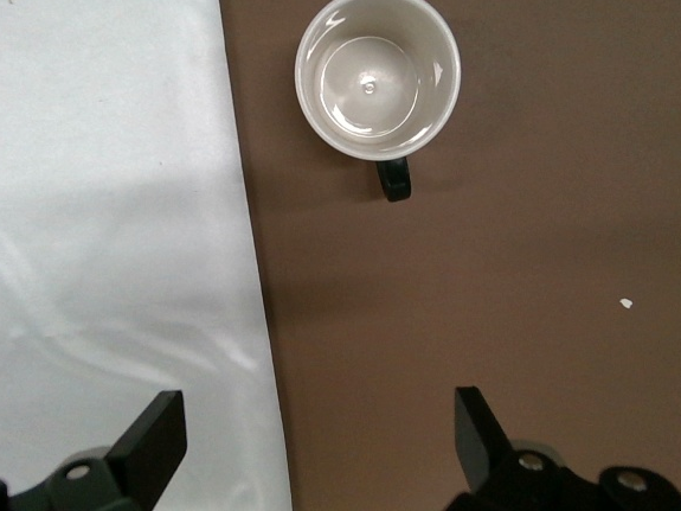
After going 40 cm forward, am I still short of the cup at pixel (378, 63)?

no

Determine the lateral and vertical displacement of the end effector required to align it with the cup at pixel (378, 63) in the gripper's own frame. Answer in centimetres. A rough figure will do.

right: 3, up: 16

